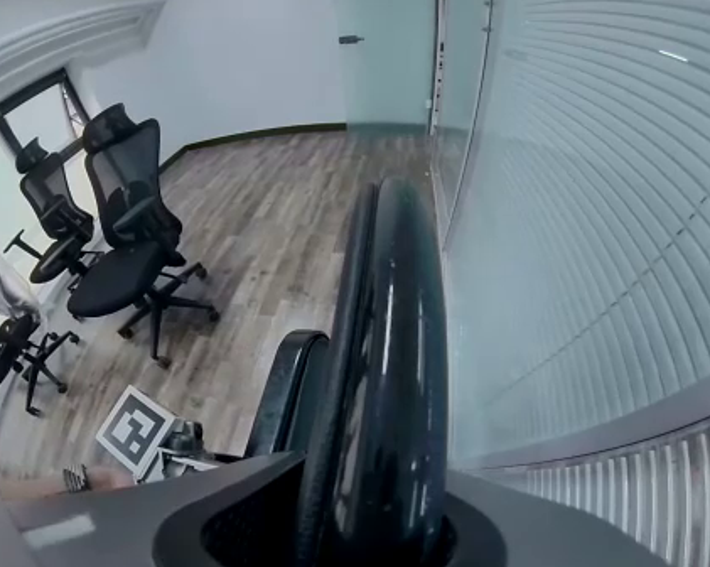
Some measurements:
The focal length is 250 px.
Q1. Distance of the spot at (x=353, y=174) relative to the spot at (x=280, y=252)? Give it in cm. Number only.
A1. 95.0

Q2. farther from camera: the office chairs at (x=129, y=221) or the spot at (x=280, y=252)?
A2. spot at (x=280, y=252)

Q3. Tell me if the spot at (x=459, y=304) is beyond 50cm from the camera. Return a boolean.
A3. True

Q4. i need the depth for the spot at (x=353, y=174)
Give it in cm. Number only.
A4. 199.0

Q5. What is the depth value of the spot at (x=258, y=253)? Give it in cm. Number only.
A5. 146.3

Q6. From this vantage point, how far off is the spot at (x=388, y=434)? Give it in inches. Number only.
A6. 2.2

